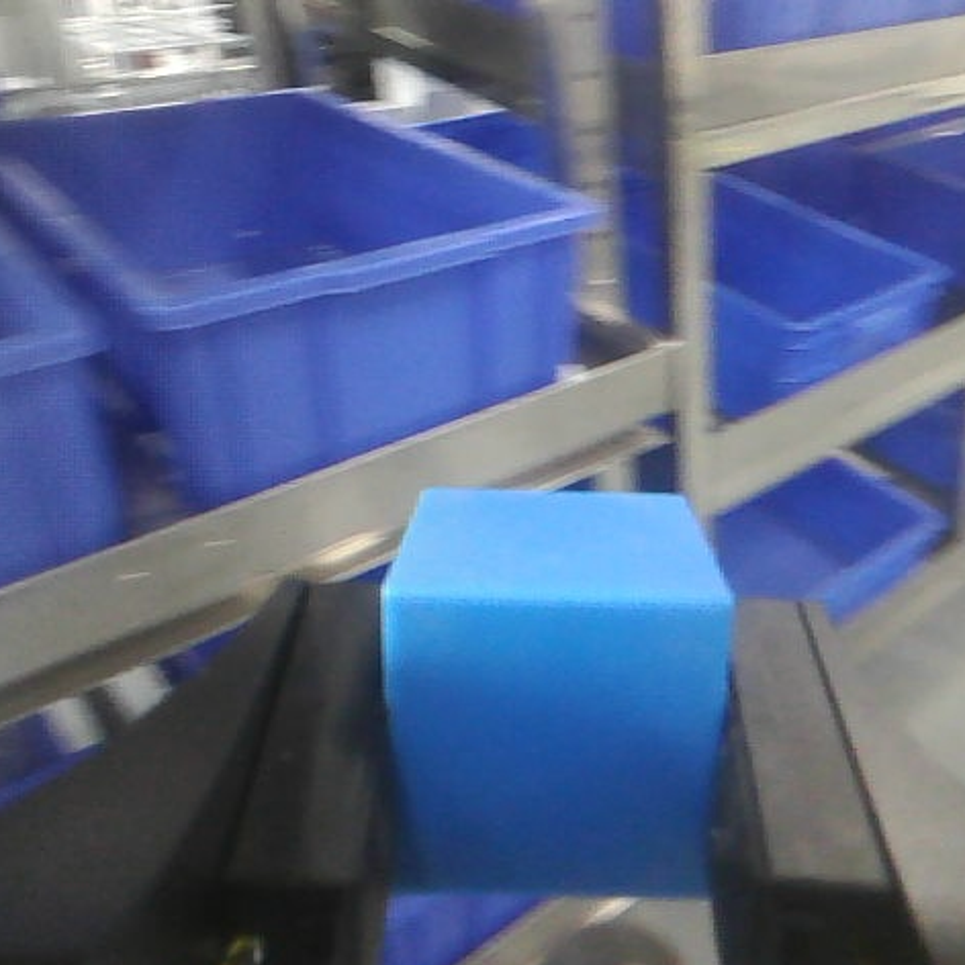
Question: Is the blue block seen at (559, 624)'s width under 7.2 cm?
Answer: yes

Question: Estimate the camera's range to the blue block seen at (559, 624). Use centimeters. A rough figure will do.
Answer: around 10 cm

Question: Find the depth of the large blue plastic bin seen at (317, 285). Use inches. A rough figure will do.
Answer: around 26 in

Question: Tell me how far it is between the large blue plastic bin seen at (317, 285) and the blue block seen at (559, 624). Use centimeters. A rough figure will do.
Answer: around 60 cm

